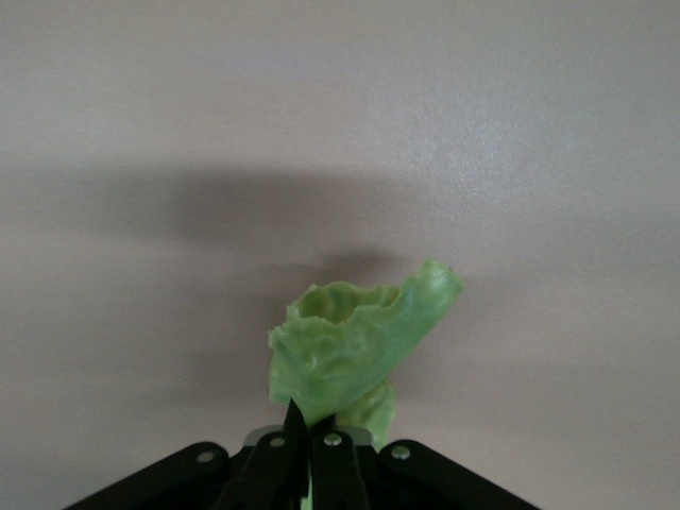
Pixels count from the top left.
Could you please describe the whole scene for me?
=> A black gripper reaches in from the bottom edge, with a crumpled, light green, leaf-like piece at its tips. Behind it is a plain greyish-beige surface with soft, blurry shadows and a faint sheen.
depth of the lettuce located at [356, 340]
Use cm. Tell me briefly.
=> Close to 12.9 centimetres.
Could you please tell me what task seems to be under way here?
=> The gripper seems to be picking up or holding a piece of what looks like lettuce.
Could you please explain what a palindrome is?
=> A palindrome is a word or phrase that reads the same forwards and backwards, such as "level".
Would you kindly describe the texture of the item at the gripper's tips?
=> Crinkled, with wavy edges
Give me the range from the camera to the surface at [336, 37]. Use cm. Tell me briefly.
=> That's 16.4 centimetres.
